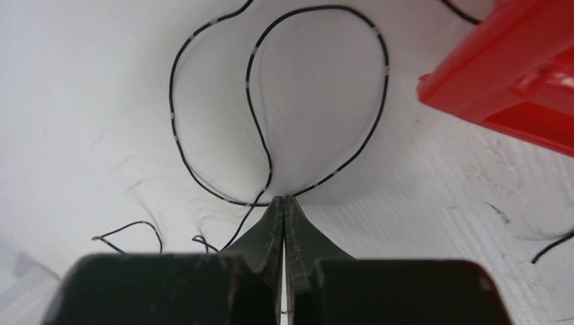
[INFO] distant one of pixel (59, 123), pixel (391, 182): Pixel (59, 123)
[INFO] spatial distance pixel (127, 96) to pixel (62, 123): 70 mm
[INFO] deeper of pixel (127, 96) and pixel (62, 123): Pixel (62, 123)
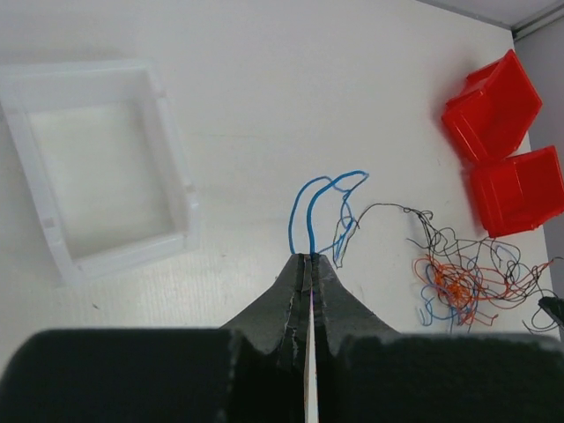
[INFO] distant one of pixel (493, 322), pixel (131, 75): Pixel (493, 322)
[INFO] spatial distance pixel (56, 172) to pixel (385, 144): 425 mm
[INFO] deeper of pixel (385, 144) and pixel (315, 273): Pixel (385, 144)
